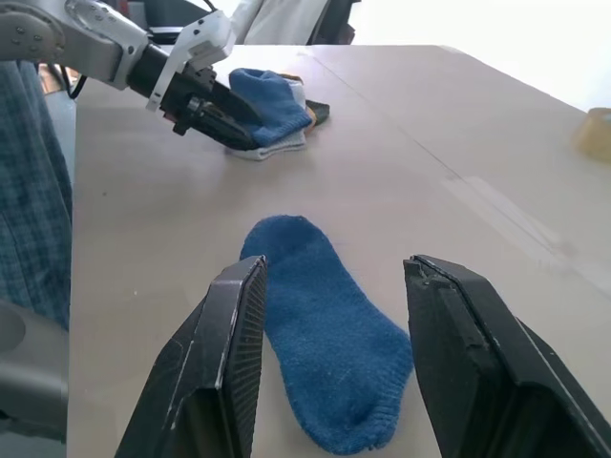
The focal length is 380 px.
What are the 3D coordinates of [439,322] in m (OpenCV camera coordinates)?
(0.027, 0.018, 0.073)

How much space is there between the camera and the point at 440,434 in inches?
2.86

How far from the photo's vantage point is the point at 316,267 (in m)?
0.271

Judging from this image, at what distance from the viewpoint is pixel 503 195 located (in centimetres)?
40.2

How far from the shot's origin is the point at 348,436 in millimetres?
183

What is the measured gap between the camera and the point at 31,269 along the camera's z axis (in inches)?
27.75

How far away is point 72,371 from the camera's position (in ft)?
0.679

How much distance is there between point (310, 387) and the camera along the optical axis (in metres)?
0.202

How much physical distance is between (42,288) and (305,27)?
903 millimetres

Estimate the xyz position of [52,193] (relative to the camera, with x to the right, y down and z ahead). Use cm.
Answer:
(-48.5, -6.9, 72.0)

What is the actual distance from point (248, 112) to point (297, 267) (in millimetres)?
226

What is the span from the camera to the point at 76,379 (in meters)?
0.204

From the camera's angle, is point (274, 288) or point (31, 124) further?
point (31, 124)

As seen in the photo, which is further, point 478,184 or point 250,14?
point 250,14

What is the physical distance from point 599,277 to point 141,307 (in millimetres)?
369

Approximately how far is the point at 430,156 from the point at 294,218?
0.241 meters

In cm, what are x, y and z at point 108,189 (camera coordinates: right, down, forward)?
(-17.3, -3.5, 33.2)

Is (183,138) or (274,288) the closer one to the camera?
(274,288)

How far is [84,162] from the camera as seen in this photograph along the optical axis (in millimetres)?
358

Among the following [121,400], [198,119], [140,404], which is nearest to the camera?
[140,404]

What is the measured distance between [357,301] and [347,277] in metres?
0.022

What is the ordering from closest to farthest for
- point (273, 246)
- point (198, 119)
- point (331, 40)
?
point (273, 246) < point (198, 119) < point (331, 40)

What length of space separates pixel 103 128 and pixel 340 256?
30.5 cm
